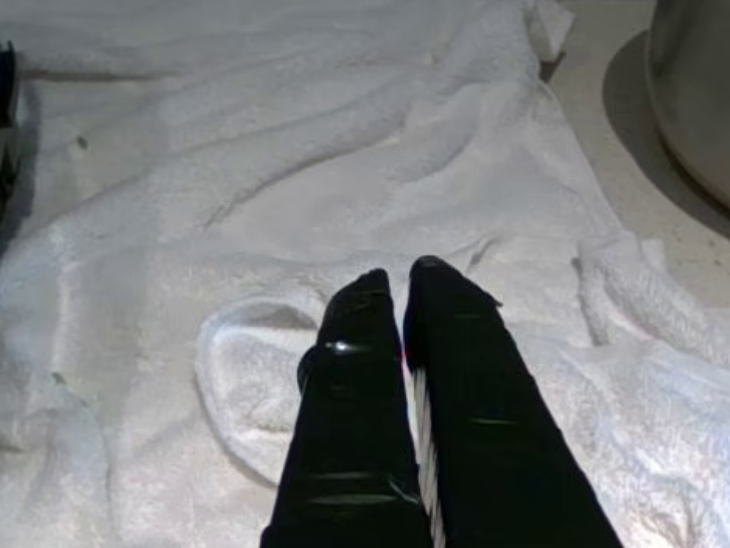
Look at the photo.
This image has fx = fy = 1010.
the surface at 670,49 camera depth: 51 centimetres.
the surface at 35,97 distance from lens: 56 centimetres.
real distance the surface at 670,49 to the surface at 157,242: 27 centimetres.
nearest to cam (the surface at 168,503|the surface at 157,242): The surface at 168,503.
